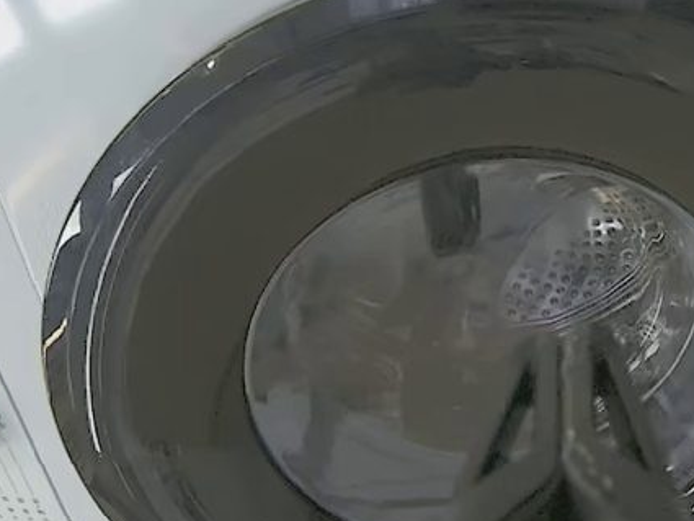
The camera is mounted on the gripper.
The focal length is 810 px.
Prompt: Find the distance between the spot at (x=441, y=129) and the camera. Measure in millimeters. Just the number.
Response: 341

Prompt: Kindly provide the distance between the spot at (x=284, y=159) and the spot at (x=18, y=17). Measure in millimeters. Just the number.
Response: 133

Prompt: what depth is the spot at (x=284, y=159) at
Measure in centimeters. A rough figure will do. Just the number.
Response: 35

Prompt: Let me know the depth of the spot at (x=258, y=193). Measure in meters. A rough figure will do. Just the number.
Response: 0.37

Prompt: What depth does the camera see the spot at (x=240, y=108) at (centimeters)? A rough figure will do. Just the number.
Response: 34

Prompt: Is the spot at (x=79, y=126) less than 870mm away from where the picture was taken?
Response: Yes.

